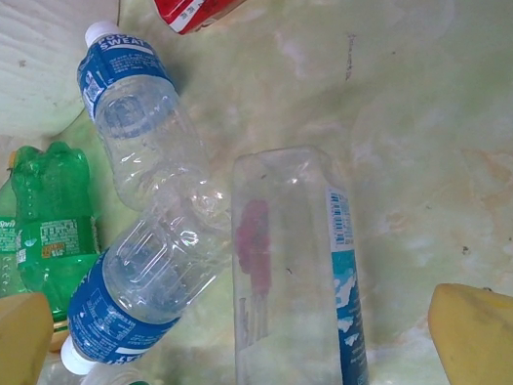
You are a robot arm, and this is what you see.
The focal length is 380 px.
Q1. how far away is the green bottle at (57,234) from the camera in this shot
A1. 28.9 cm.

Q2. From the jaws, how far left or right is the green bottle at (57,234)?
A2. 13.6 cm left.

